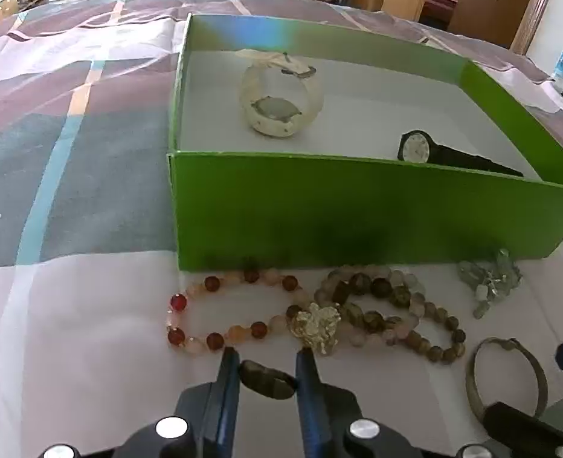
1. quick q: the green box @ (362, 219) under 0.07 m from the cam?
no
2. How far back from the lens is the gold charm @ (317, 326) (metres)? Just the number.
0.16
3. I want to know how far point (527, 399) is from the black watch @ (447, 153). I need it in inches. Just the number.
7
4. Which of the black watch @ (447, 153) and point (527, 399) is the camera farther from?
black watch @ (447, 153)
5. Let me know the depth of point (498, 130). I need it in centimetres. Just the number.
29
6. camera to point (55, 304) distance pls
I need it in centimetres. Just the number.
15
